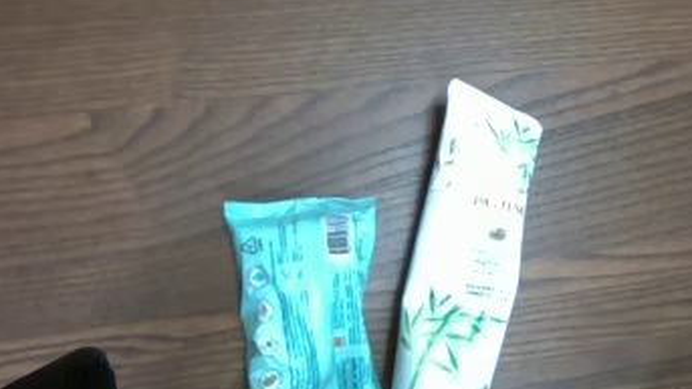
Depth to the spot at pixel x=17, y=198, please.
39.7 centimetres
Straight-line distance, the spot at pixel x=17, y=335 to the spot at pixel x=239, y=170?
14.5 centimetres
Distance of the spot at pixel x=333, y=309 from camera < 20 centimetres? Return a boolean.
false
